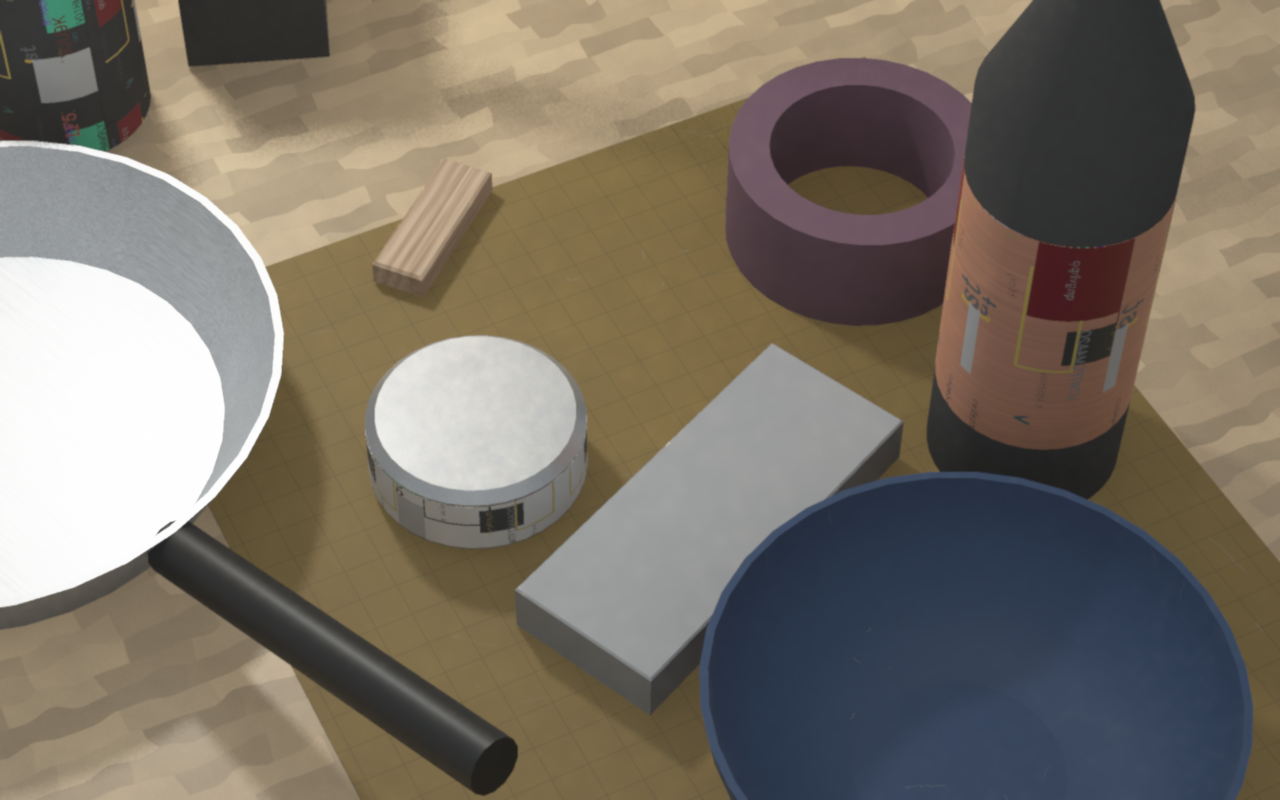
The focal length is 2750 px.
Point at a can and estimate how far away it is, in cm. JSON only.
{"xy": [477, 442], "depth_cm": 103.9}
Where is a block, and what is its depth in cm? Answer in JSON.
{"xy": [432, 227], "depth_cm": 114.3}
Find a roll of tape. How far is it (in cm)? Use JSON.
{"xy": [846, 132], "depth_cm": 117.0}
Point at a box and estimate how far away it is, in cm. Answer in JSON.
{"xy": [700, 523], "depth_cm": 103.0}
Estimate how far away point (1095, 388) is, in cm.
101.1
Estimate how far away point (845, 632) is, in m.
1.009
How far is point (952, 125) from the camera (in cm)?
113.4
